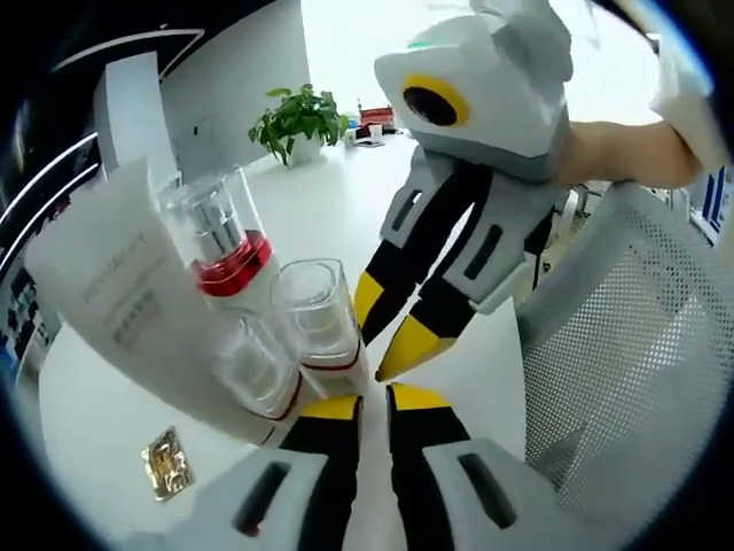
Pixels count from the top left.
Prompt: Say whether the potted plant near (296, 115) sits closer to the lens than the spot at (514, 355) does.
a) No
b) Yes
Response: a)

Prompt: Is the spot at (259, 138) or is the spot at (351, 355) the farther one from the camera?
a) the spot at (351, 355)
b) the spot at (259, 138)
Response: b)

Prompt: Give the 3D distance separating the spot at (330, 403) and the potted plant near (296, 115).
a) 426 millimeters
b) 296 millimeters
c) 886 millimeters
d) 614 millimeters
Response: c)

Prompt: depth of the spot at (221, 248)
a) 46 millimeters
b) 91 millimeters
Response: b)

Prompt: Check whether the spot at (291, 474) lies at a greater depth than the spot at (330, 403).
a) No
b) Yes
Response: a)

